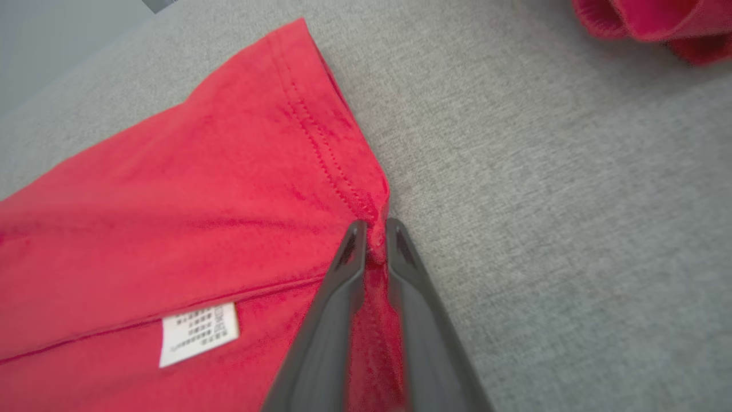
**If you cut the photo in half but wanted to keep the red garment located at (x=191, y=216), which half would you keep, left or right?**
left

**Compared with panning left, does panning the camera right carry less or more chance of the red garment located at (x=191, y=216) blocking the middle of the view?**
less

